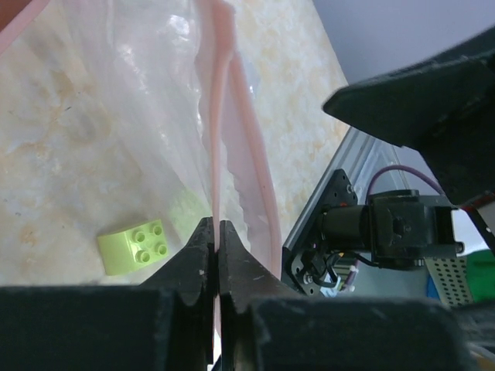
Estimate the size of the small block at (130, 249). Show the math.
Actual size ≈ 5.1 cm
Endpoints: (102, 258), (166, 239)
Size in pixels = √((166 - 102)² + (258 - 239)²) = 67 px
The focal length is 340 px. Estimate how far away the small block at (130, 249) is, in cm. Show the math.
Depth = focal length · actual size / size in pixels = 340 · 5.1 / 67 = 25.9 cm
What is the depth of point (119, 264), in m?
0.253
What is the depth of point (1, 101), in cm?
22.0
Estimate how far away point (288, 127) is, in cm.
44.2
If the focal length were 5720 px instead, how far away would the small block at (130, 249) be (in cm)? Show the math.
Depth = focal length · actual size / size in pixels = 5720 · 5.1 / 67 = 435.4 cm
